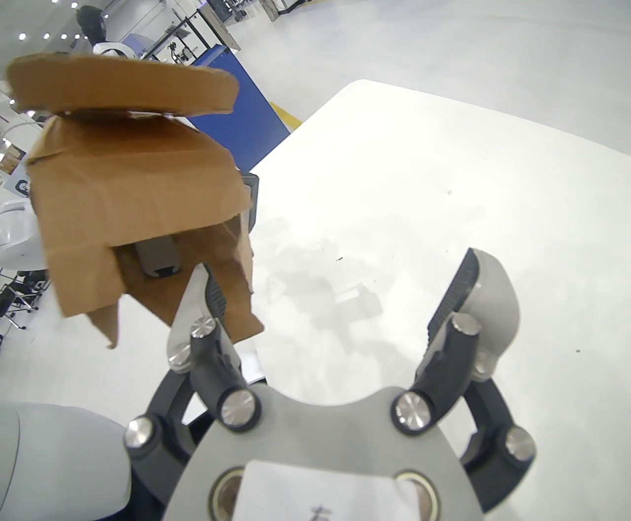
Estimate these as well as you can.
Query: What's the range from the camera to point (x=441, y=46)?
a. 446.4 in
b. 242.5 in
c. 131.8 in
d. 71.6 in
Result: d
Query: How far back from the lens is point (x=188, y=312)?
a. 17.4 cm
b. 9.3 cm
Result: b
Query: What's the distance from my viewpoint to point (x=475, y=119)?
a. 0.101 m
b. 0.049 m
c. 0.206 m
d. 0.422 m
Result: d
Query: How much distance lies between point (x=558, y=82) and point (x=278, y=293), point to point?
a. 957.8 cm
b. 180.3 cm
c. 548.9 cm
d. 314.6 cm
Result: b
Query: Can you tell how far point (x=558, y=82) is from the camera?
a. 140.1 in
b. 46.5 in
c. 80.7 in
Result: b
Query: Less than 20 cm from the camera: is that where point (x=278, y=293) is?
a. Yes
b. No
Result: b
